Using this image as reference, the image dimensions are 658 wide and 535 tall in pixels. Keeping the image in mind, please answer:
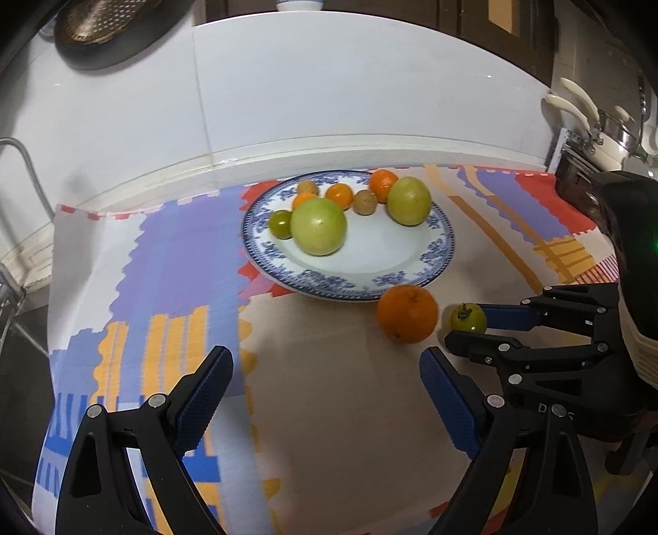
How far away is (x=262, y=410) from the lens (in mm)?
140

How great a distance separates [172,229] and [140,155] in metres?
0.128

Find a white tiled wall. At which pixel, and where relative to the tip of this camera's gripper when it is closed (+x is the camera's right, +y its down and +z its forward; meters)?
(329, 91), offset (0.005, -0.278, 0.129)

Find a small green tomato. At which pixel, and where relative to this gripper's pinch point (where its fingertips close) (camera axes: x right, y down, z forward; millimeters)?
(468,318), offset (97, -9, 20)

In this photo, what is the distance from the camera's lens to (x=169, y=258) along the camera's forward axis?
23.5 cm

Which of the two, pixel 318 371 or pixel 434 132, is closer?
pixel 318 371

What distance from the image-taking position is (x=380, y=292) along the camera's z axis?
188 mm

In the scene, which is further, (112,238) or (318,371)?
(112,238)

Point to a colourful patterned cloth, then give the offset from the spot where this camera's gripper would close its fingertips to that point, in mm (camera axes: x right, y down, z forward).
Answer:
[165,268], offset (-168, -47, 95)

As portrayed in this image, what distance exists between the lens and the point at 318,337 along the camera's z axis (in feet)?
0.580

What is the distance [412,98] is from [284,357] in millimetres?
372

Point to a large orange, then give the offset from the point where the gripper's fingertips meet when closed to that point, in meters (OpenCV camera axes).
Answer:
(407, 314), offset (0.052, -0.013, 0.022)

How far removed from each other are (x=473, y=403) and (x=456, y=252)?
204mm

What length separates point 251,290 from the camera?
20.6 centimetres

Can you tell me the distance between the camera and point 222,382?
97mm

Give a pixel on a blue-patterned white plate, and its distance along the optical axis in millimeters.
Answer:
(411, 264), 215 millimeters

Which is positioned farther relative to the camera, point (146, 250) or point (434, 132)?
point (434, 132)

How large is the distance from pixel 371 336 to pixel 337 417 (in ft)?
0.207

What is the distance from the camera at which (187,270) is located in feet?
0.730

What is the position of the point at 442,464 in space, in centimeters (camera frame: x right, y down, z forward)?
(7.1, 11.3, 11.2)

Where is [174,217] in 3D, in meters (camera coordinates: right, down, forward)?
(-0.198, -0.082, 0.282)

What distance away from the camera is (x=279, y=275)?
20.0 cm
